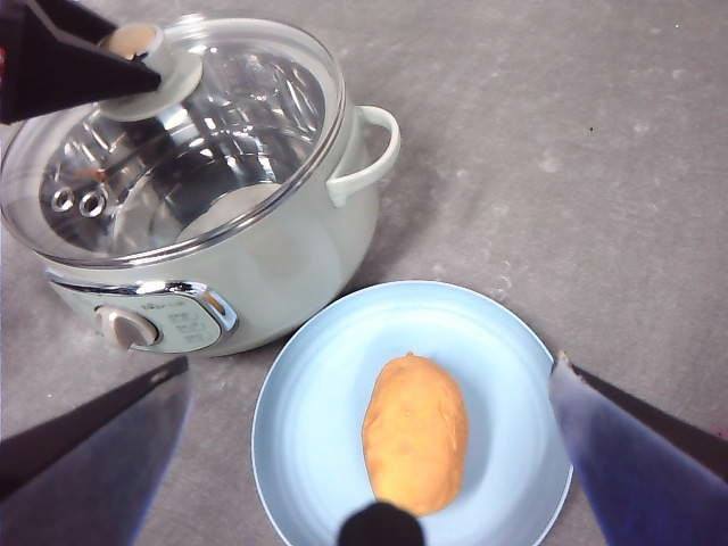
**Question:** Distance of the spot at pixel (515,439) from camera < 0.1 m?
**Answer:** nope

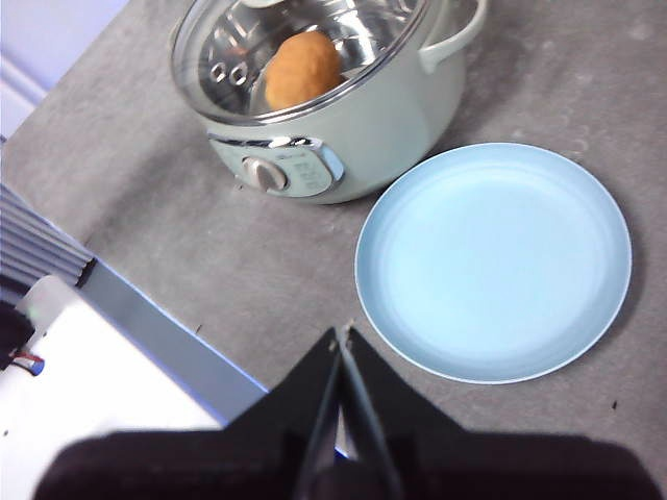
**Question:** Distance of the white block at (82,375) from camera < 0.4 m?
**Answer:** nope

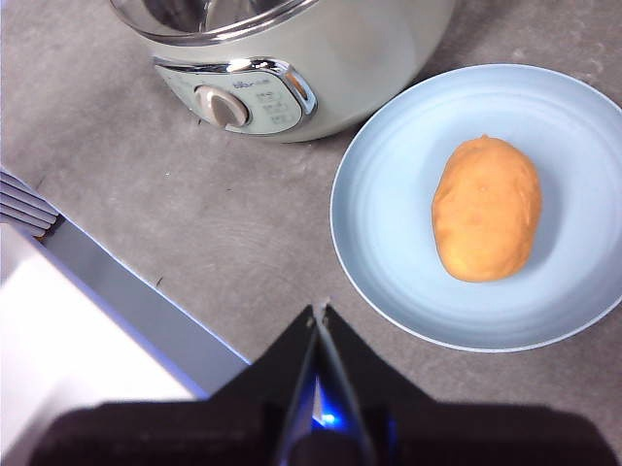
**Question:** Distance of the spot at pixel (267,163) from camera < 0.78 m?
**Answer:** yep

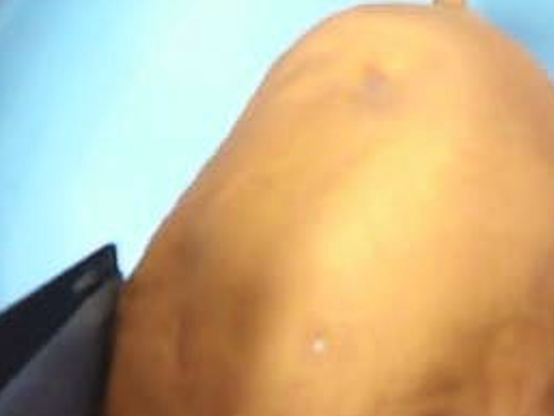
**Question:** Distance of the spot at pixel (130,24) from camera < 0.4 m?
**Answer:** yep

